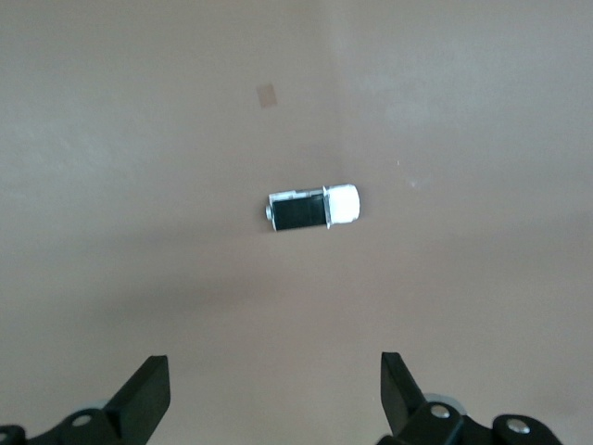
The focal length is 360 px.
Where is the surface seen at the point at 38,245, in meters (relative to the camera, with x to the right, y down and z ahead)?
(-0.392, 0.028, 0.534)

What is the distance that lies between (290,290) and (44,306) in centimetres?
38.3

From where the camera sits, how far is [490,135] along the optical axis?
1.705ft

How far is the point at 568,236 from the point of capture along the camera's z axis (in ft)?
1.813

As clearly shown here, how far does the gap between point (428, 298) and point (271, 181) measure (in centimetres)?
30.8

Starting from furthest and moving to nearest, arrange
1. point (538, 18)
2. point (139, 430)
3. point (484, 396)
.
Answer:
point (484, 396) → point (538, 18) → point (139, 430)

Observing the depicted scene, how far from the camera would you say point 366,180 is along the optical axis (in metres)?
0.530

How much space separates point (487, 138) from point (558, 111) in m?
0.107

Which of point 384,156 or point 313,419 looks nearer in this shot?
point 384,156

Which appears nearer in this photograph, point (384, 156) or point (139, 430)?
point (139, 430)

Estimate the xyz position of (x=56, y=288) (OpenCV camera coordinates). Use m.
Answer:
(-0.374, 0.096, 0.549)

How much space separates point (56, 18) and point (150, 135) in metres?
0.188

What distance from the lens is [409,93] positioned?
0.505 metres

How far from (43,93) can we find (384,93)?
474 mm

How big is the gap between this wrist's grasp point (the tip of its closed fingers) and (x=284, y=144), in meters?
0.395

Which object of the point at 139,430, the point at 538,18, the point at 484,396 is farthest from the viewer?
the point at 484,396

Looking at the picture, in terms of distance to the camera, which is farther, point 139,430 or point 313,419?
point 313,419

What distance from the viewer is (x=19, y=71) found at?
19.13 inches

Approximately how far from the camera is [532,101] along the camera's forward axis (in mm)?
511

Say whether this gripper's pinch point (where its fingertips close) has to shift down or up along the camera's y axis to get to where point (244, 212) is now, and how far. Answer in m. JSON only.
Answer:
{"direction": "up", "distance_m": 0.083}

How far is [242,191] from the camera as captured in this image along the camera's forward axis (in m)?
0.528

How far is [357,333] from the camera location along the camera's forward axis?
1.893 feet

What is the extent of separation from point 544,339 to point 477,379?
127 millimetres

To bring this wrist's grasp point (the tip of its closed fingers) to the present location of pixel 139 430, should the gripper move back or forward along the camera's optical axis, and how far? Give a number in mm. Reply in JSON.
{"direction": "back", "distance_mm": 40}

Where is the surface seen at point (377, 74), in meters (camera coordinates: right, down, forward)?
(0.109, -0.212, 0.499)

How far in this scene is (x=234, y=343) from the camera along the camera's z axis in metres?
0.575

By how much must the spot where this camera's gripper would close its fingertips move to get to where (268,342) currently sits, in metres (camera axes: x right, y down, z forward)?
(-0.040, 0.124, 0.412)
